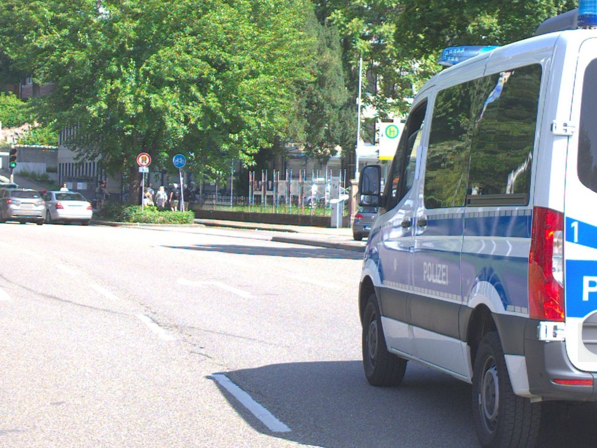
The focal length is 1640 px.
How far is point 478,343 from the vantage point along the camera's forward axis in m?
9.45

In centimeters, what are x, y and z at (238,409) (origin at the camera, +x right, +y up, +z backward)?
(-41, -125, -1121)

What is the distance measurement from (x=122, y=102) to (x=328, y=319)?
2008 inches

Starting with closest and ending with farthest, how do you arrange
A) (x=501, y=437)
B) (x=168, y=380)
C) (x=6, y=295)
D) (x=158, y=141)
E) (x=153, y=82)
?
(x=501, y=437) → (x=168, y=380) → (x=6, y=295) → (x=153, y=82) → (x=158, y=141)

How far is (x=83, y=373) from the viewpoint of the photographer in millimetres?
13074

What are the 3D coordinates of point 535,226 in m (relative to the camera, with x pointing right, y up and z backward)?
(1.23, -0.01, -8.62)

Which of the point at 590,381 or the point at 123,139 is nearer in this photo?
the point at 590,381

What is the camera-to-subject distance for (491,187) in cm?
940

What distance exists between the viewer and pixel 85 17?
68680 millimetres

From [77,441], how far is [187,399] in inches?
75.9

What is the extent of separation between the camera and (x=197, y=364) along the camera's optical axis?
13.8 meters

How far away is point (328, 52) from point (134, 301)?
2111 inches

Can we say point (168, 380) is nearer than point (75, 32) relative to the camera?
Yes

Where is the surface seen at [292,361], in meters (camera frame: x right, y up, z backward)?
(-0.05, -1.17, -14.02)

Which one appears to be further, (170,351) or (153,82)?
(153,82)

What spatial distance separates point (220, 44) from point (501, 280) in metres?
64.1

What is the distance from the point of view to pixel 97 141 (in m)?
78.2

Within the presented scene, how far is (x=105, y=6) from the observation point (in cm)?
6889

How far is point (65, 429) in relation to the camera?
1010 centimetres

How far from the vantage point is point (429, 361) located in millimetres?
11059

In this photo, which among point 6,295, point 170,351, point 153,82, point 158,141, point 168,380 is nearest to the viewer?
point 168,380

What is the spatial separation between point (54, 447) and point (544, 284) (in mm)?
2990

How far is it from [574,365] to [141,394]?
457cm
